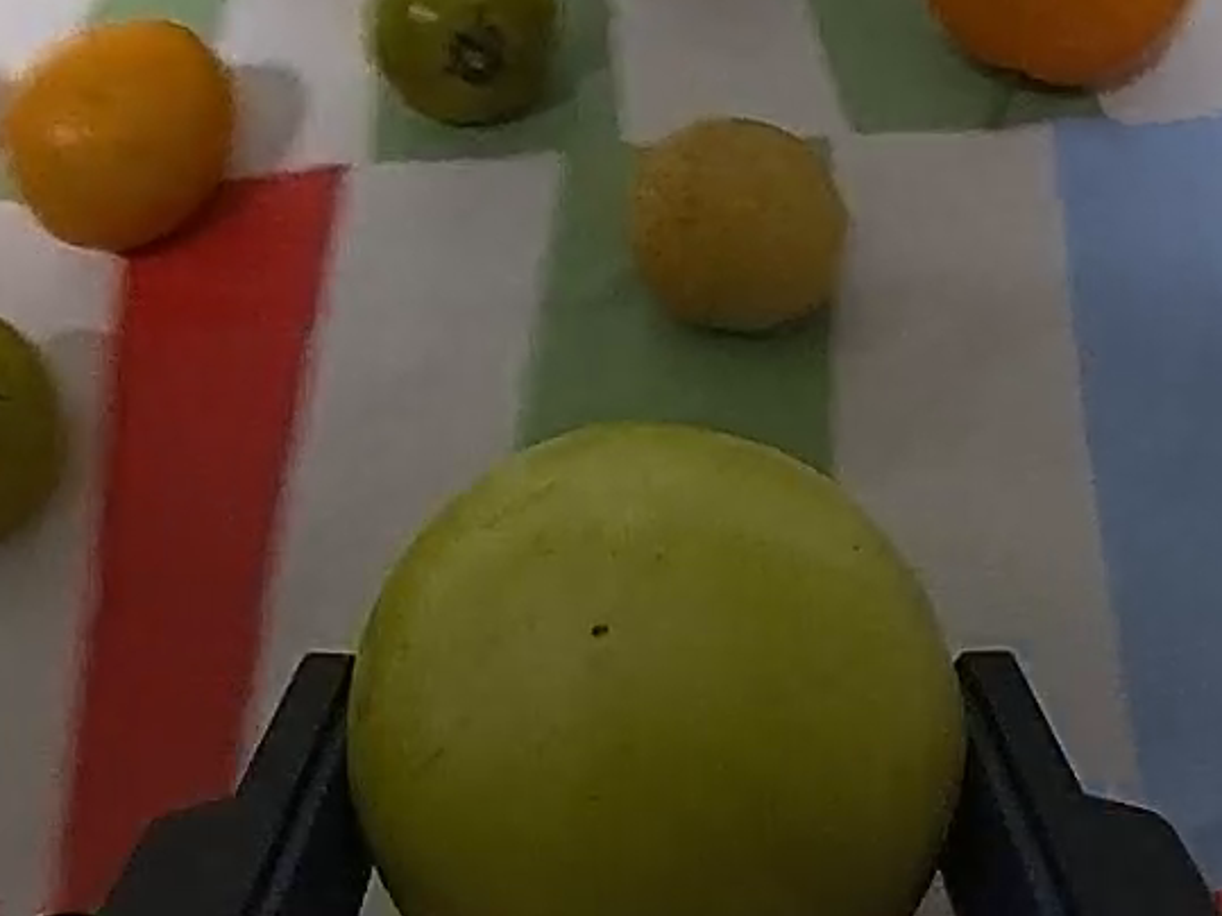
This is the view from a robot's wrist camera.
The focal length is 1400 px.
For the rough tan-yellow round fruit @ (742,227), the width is 1 inch.
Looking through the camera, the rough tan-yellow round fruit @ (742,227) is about 6 inches away.
